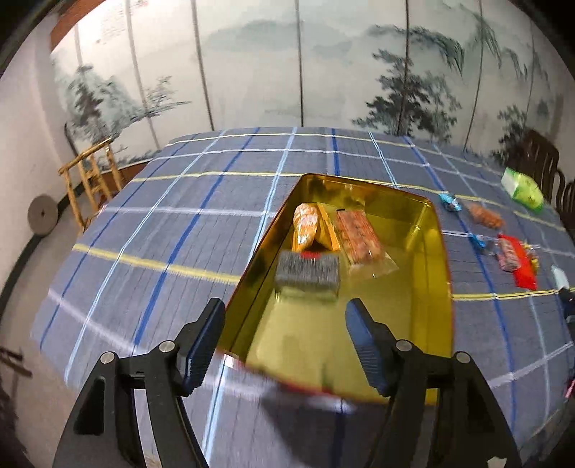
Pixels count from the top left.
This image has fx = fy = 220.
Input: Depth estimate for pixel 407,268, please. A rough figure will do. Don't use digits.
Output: twenty-three centimetres
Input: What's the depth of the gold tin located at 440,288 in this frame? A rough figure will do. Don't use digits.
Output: seventeen centimetres
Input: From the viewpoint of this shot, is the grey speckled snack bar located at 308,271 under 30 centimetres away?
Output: yes
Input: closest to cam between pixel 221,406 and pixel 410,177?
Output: pixel 221,406
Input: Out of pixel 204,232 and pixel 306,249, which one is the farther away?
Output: pixel 204,232
